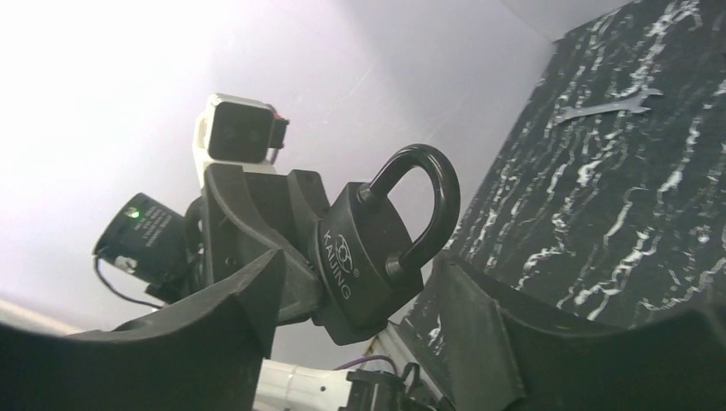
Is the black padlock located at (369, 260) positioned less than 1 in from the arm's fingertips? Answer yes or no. Yes
